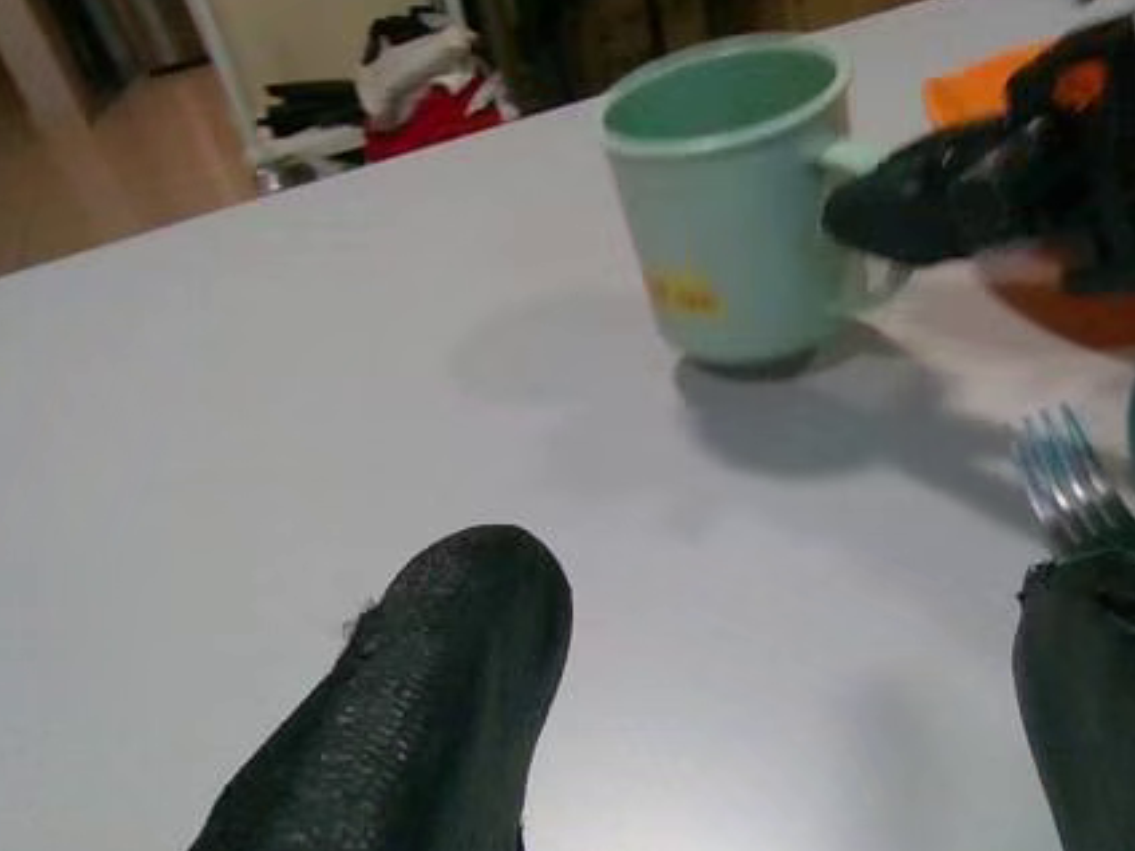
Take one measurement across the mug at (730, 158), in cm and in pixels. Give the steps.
Real span ≈ 11.9 cm
Endpoints: (721, 41), (748, 369)
Span in pixels = √((748 - 721)² + (369 - 41)²) = 329 px
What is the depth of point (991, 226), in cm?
25.2
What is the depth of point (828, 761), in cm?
25.1
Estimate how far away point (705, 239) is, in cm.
34.3
